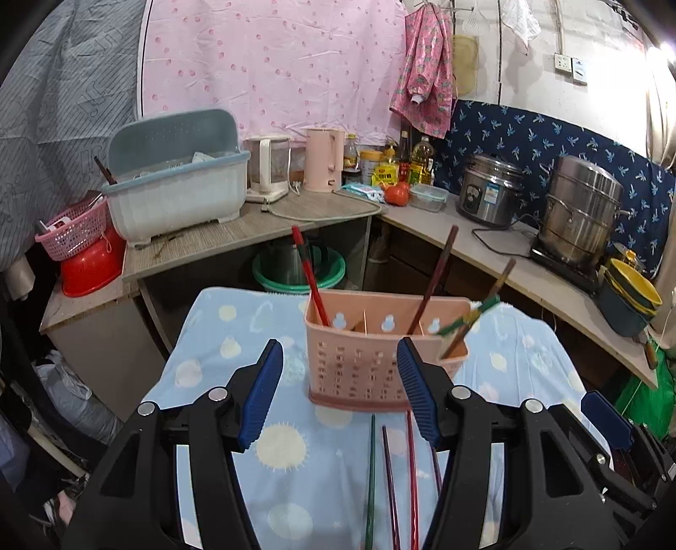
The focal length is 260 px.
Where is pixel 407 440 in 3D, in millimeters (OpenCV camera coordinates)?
(87, 209, 272)

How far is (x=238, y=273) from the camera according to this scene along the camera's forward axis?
983 millimetres

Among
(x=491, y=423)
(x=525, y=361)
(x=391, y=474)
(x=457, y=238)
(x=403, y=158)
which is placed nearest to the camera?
(x=491, y=423)

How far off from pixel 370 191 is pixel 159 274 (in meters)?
0.788

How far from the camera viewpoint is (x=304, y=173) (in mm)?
951

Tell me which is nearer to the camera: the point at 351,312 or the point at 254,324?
the point at 351,312

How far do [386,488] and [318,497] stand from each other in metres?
0.078

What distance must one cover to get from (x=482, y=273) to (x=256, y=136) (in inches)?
33.62

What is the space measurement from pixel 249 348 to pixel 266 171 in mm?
586

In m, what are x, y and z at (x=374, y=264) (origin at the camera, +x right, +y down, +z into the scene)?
(0.153, -0.045, 1.092)

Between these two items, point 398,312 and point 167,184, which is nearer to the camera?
point 398,312

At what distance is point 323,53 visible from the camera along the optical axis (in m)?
0.772

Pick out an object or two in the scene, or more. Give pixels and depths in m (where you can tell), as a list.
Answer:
- corner counter [423, 216]: 0.897 m
- pink dotted sheet [271, 59]: 0.670 m
- pink kettle [323, 159]: 0.882 m
- rice cooker [488, 191]: 0.807 m
- pale blue dish bin [178, 199]: 0.527 m
- steel steamer pot [581, 212]

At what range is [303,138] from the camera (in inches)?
37.40

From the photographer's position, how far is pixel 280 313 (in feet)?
1.484

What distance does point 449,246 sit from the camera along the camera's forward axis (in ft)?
0.883

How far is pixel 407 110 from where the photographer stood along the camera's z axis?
3.391 ft

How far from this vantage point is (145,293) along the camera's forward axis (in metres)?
0.513
